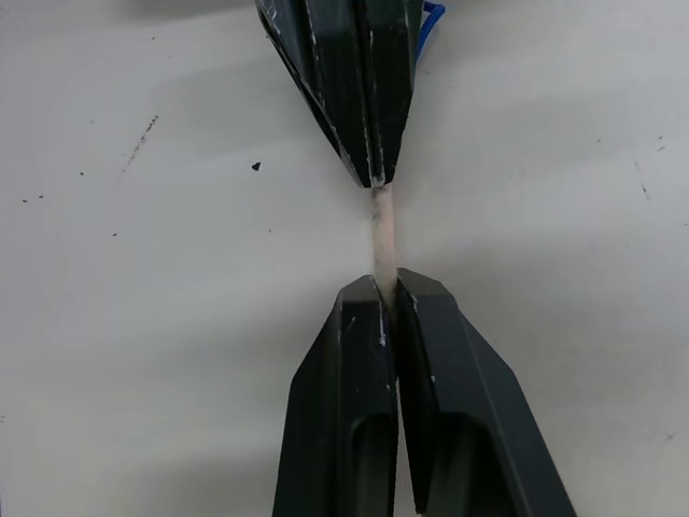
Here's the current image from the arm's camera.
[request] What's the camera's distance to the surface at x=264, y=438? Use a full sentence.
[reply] The surface at x=264, y=438 appears at a camera distance of 95 mm.
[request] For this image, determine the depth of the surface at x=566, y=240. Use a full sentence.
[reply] Looking through the camera, the surface at x=566, y=240 is about 105 mm away.
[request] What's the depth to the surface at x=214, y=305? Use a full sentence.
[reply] From the viewpoint of this photo, the surface at x=214, y=305 is 102 mm away.
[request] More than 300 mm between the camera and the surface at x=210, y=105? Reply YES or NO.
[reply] NO
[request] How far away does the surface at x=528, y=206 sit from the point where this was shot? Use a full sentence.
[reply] From the viewpoint of this photo, the surface at x=528, y=206 is 108 mm away.
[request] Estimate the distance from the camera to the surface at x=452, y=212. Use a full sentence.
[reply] The distance from the camera to the surface at x=452, y=212 is 107 mm.
